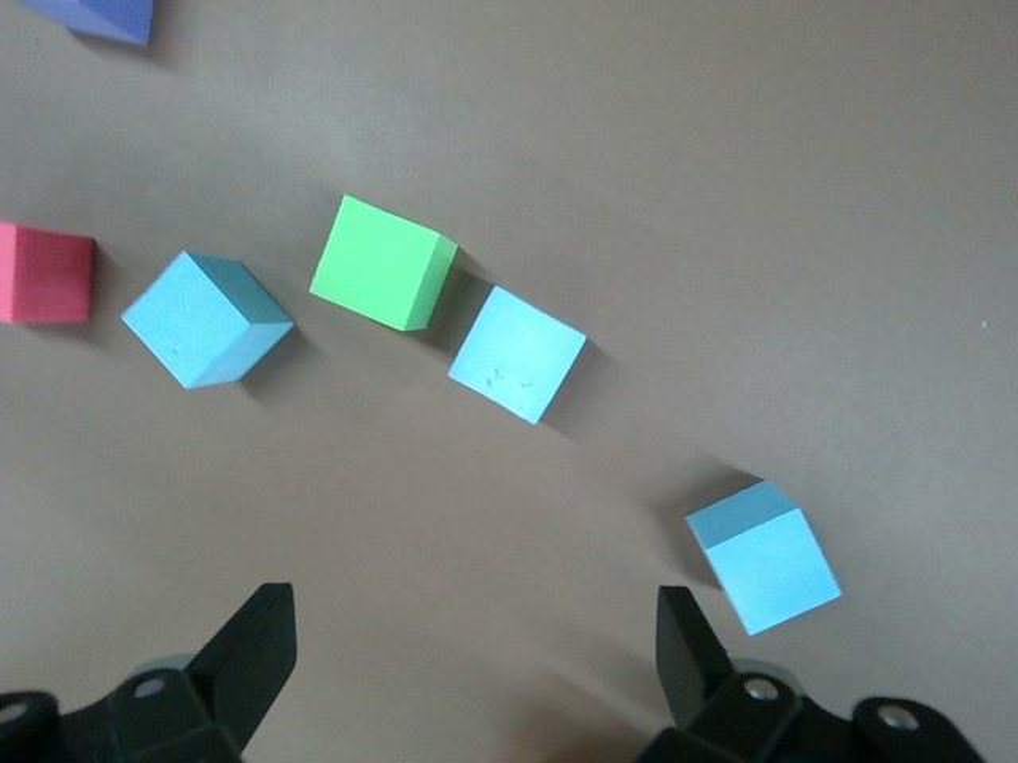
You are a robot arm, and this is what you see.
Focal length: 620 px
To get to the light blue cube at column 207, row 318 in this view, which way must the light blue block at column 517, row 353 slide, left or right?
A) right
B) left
B

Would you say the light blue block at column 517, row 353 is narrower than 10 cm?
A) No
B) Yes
B

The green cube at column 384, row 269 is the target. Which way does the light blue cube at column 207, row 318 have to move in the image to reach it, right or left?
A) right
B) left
A

